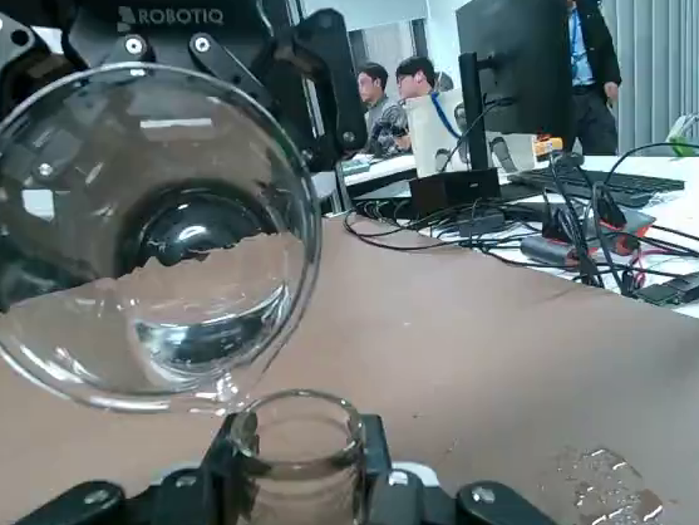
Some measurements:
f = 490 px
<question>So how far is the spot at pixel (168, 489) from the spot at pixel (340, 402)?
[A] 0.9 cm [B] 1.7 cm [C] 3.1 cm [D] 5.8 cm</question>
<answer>[D]</answer>
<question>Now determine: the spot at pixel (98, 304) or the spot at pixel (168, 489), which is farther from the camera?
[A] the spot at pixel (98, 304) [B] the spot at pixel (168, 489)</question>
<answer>[A]</answer>
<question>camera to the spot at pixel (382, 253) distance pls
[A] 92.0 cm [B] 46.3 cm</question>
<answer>[A]</answer>
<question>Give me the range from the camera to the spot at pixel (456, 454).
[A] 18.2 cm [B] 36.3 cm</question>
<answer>[B]</answer>
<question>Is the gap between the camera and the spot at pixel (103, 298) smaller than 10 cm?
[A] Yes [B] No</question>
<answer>[B]</answer>
